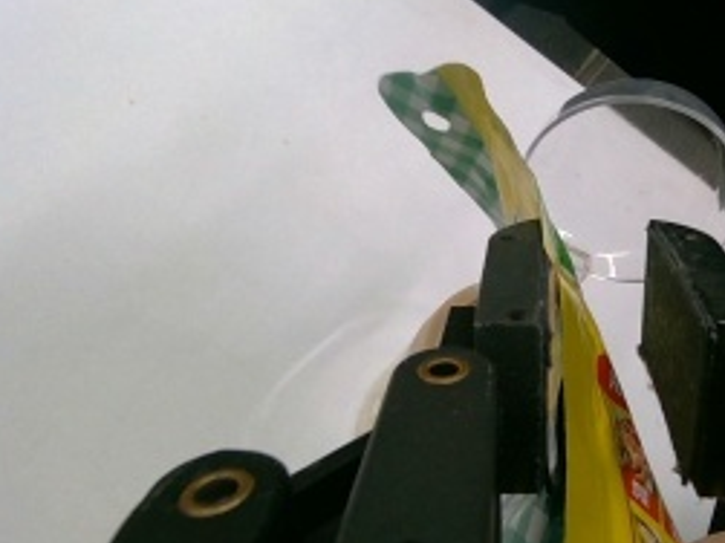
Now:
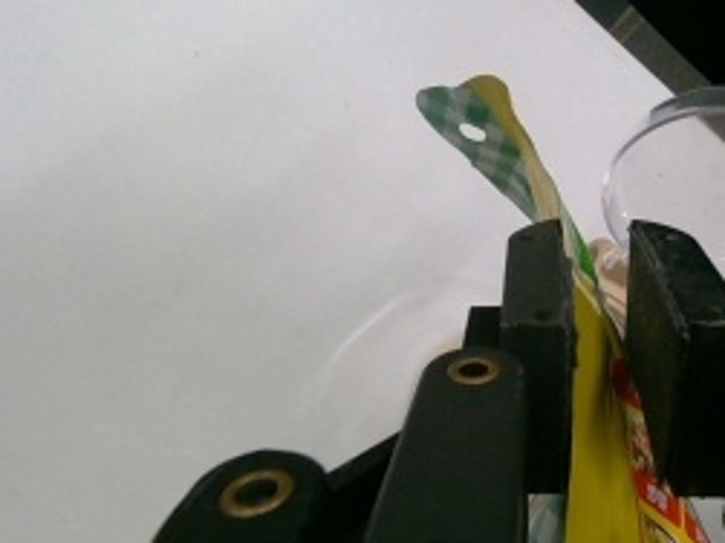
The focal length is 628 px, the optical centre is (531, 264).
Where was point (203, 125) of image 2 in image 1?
[140, 168]
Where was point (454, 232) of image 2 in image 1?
[401, 259]
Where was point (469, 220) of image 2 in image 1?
[415, 247]
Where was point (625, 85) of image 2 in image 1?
hidden
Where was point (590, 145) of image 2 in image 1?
hidden
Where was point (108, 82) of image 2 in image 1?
[41, 130]
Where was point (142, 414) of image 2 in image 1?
[71, 457]
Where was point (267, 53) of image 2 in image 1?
[205, 96]
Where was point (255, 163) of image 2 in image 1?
[193, 201]
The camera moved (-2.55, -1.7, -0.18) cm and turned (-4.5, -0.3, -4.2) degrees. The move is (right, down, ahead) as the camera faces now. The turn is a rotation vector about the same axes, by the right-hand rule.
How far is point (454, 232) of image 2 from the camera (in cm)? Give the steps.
Match in image 1: (401, 259)
Lens distortion: small
Without the rotation = (401, 259) rotated by (4.5, 0.3, 4.2) degrees = (406, 200)
Disparity in x = 406 - 454 = -48 px
Pixels from centre = 406 - 531 = -125 px
Depth = (focal length * move right - pixels from centre * move ahead) / disparity = (628 * (-2.55) - (-125) * (-0.18)) / (-48) = (-1601.4 - 22.5) / (-48) = -1623.9 / (-48) = 33.8 cm
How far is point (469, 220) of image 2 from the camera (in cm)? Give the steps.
Match in image 1: (415, 247)
Lens distortion: small
Without the rotation = (415, 247) rotated by (4.5, 0.3, 4.2) degrees = (421, 189)
Disparity in x = 421 - 469 = -48 px
Pixels from centre = 421 - 531 = -110 px
Depth = (focal length * move right - pixels from centre * move ahead) / disparity = (628 * (-2.55) - (-110) * (-0.18)) / (-48) = (-1601.4 - 19.8) / (-48) = -1621.2 / (-48) = 33.8 cm
